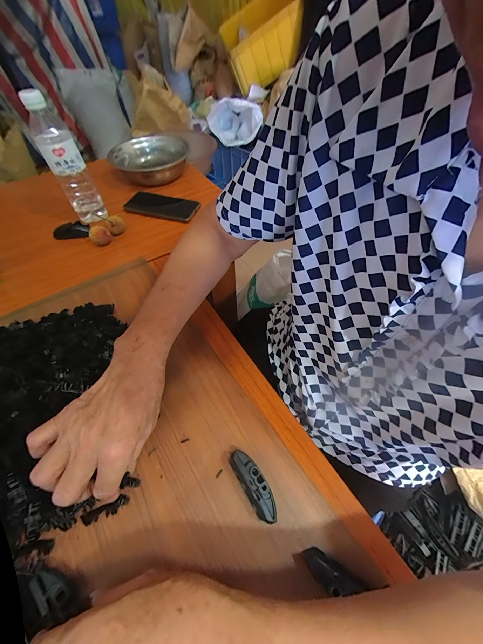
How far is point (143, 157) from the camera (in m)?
0.623
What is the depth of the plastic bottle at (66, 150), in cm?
46.2
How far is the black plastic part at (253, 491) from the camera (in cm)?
25.7
